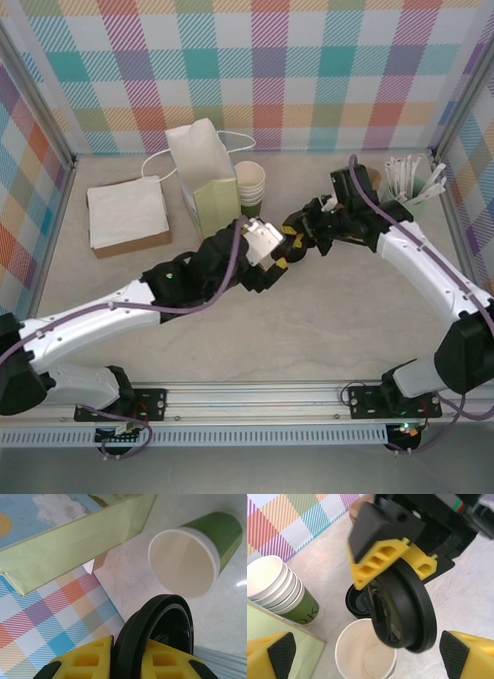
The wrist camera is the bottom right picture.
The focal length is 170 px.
Getting the TCP in line with the black lid at 407,610 takes 2.7 cm right and 0.2 cm up.
Measured in the wrist cam image, the green cup at 366,655's vertical distance from the end effector's aim line is 21.2 cm down.
The image puts the green cup at 366,655 at a depth of 32.9 cm.
